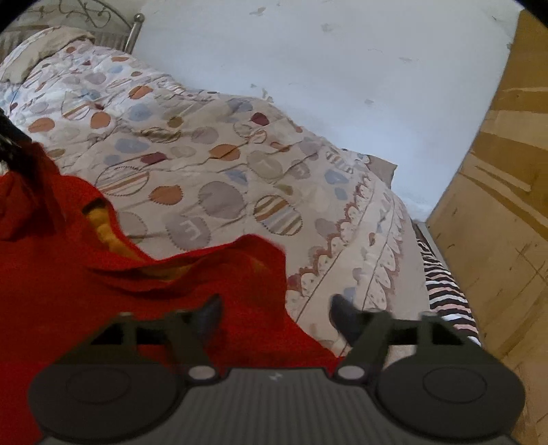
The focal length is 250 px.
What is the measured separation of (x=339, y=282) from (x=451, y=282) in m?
0.389

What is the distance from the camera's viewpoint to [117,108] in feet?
1.431

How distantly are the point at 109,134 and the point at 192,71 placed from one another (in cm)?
122.5

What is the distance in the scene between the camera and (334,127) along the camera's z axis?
122.1 cm

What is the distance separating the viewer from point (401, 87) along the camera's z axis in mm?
1023

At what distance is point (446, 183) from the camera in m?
1.153

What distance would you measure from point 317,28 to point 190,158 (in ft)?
3.946

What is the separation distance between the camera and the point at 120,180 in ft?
0.999

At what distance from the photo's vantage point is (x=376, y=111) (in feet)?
3.668

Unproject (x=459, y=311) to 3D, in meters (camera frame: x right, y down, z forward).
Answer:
(0.375, 0.150, 0.410)

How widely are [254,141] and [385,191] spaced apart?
343 mm

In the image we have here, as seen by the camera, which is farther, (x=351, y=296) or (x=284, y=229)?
(x=284, y=229)

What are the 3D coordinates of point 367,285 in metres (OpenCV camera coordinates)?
(0.125, 0.065, 0.333)

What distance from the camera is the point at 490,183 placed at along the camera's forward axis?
75.9 centimetres

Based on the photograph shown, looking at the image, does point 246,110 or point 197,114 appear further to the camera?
point 246,110

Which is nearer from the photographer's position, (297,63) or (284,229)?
(284,229)

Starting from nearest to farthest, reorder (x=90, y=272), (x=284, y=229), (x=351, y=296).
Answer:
(x=90, y=272) < (x=351, y=296) < (x=284, y=229)

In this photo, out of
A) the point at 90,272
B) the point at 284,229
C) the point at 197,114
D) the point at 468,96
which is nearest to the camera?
the point at 90,272

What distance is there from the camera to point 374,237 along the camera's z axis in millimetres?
428

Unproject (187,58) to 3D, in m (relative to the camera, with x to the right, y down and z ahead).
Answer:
(-0.568, -1.135, 1.231)

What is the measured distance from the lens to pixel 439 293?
0.466 meters

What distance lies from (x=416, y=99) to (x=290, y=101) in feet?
2.227

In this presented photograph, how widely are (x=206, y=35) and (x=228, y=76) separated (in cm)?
35.0
